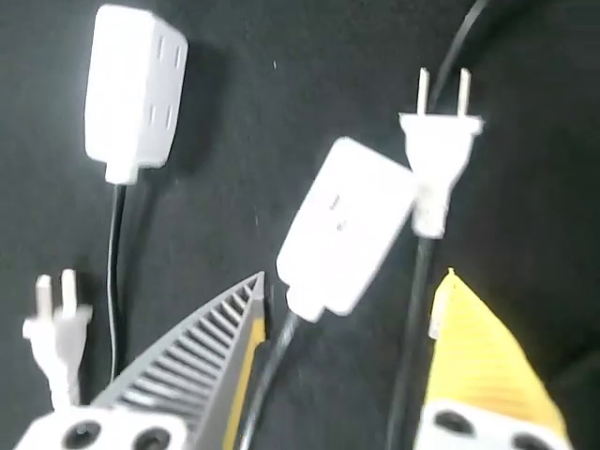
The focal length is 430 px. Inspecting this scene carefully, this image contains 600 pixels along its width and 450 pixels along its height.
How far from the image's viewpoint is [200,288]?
6.43 inches

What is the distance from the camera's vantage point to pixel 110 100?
0.14m

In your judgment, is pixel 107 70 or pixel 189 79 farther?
pixel 189 79

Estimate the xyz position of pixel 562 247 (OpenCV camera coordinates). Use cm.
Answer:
(8.8, 0.9, 13.9)

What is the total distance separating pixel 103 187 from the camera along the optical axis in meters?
0.17

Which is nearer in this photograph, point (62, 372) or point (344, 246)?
point (344, 246)

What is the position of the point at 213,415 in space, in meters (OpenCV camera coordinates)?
(-0.014, 0.036, 0.080)

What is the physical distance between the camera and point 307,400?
15.7cm

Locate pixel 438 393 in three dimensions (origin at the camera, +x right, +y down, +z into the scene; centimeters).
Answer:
(2.8, 3.3, 8.2)

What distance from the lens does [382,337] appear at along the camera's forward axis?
0.15m

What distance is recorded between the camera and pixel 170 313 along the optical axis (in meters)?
0.17

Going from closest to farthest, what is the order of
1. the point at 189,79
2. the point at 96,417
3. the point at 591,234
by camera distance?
the point at 96,417, the point at 591,234, the point at 189,79

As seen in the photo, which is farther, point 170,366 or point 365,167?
point 365,167

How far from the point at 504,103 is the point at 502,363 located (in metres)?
0.09

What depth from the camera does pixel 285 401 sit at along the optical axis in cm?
15.8

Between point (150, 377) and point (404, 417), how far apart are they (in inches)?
3.96

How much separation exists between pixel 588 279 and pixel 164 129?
15.1 centimetres

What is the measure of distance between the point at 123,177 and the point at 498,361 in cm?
12.5

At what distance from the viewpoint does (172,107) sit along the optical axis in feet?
0.51

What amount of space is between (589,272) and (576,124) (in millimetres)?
48

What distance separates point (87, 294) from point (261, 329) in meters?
0.10

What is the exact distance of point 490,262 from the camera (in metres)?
0.14

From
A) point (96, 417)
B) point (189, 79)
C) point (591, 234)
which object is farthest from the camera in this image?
point (189, 79)
